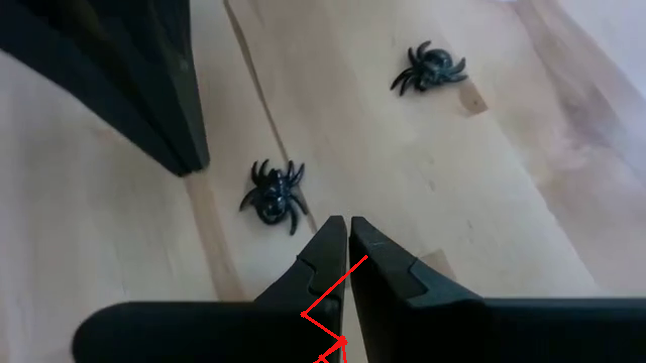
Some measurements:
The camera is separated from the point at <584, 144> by 5.0 inches.
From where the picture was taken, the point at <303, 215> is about 5.2 inches away.
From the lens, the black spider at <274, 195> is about 5.3 inches away.
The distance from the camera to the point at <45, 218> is 5.7 inches.
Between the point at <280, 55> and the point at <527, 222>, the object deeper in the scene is the point at <280, 55>.
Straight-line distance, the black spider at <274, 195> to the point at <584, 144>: 4.9 inches.
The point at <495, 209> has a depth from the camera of 4.9 inches.
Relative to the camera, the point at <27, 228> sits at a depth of 5.7 inches.
